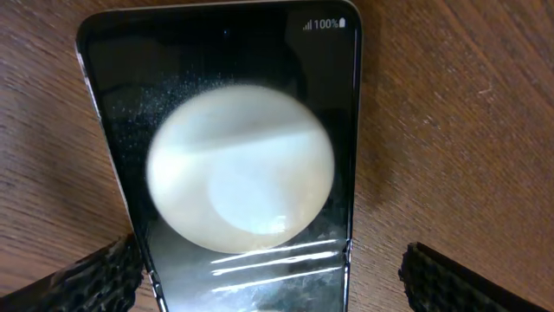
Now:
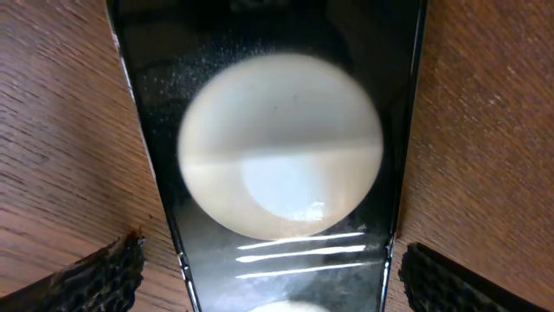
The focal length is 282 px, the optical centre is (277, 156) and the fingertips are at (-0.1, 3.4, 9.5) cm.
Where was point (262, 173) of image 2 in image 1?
[227, 192]
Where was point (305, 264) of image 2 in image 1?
[272, 274]
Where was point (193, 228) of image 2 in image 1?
[162, 246]
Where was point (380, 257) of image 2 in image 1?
[340, 263]
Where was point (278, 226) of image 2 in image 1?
[244, 240]
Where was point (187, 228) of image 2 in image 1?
[157, 247]
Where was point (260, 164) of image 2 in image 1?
[225, 180]
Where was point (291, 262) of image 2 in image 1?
[258, 273]
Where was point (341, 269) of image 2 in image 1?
[305, 277]
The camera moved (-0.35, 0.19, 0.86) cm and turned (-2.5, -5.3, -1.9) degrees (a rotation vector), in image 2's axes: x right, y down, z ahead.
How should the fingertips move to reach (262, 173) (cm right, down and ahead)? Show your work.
Same point in image 1: (227, 192)
Lens distortion: small
Without the rotation = (227, 192) rotated by (2.5, 5.3, 1.9) degrees = (253, 178)
Parallax in x = 253 - 262 = -9 px, too small to triangulate
Depth by eye ≈ 7.8 cm
Right of the camera = (x - centre x) * depth / focal length = (262 - 277) * 7.8 / 282 = -0.4 cm
Down from the camera = (y - centre y) * depth / focal length = (173 - 156) * 7.8 / 282 = 0.5 cm
From the fingertips = (right, down, depth) - fingertips = (-0.4, 0.5, 7.8) - (-0.1, 3.4, 9.5) = (-0.3, -2.9, -1.7) cm
Would the fingertips close on that exact spot? no
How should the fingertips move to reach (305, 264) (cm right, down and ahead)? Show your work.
Same point in image 1: (272, 274)
Lens distortion: small, but the point shifts too little to triangulate reliably
Depth by eye ≈ 9.5 cm
Right of the camera = (x - centre x) * depth / focal length = (305 - 277) * 9.5 / 282 = 0.9 cm
Down from the camera = (y - centre y) * depth / focal length = (264 - 156) * 9.5 / 282 = 3.6 cm
From the fingertips = (right, down, depth) - fingertips = (0.9, 3.6, 9.5) - (-0.1, 3.4, 9.5) = (1.0, 0.2, 0.0) cm
Would the fingertips close on that exact spot? yes
